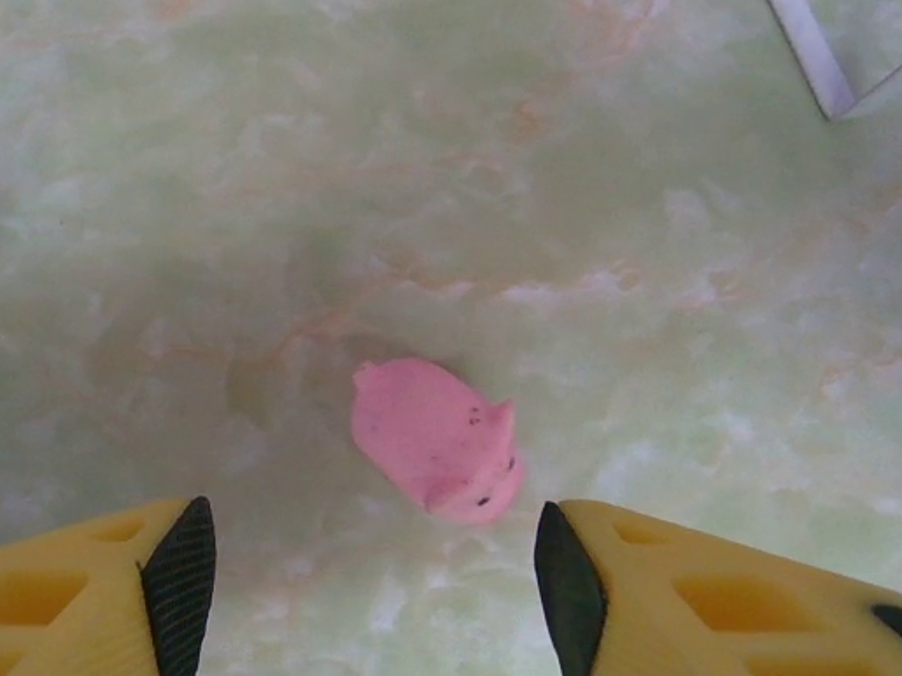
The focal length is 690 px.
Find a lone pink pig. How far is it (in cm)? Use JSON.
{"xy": [436, 440], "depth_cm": 16.2}
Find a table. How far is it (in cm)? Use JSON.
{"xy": [335, 119], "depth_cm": 21.7}
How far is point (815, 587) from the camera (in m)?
0.06
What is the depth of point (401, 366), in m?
0.17
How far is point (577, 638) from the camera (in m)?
0.08
